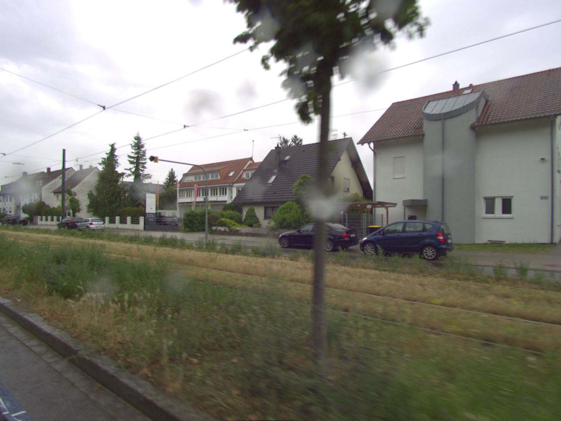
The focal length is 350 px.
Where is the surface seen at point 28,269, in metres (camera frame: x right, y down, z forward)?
(-5.69, 1.30, 7.67)

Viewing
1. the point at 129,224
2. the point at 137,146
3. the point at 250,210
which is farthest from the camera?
the point at 137,146

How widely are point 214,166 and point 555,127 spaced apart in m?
62.8

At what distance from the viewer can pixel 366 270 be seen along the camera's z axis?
10.6 m

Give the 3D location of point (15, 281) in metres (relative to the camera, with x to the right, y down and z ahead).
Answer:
(-5.62, 1.46, 7.21)

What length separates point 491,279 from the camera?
8733mm

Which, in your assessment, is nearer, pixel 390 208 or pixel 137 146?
pixel 390 208

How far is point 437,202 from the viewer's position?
71.3ft

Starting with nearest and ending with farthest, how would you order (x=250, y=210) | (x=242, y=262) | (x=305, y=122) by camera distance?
(x=305, y=122), (x=242, y=262), (x=250, y=210)

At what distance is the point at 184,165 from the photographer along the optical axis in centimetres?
2374

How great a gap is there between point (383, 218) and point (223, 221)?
520 inches

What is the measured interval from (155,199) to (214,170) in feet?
108

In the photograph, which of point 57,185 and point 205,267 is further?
point 57,185

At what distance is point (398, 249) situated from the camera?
15.1m

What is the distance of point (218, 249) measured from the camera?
15.6 metres

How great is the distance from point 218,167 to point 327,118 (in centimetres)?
7237

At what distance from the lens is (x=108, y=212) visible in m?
43.3

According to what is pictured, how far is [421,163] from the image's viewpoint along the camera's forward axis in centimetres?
2384

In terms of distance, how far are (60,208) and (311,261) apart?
6401 centimetres

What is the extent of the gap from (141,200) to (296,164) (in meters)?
20.5

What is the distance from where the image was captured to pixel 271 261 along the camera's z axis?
12.2 meters

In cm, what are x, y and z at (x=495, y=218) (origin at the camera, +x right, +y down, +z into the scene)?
(1267, 47, 2114)

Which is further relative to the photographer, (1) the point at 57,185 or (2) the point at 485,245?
(1) the point at 57,185
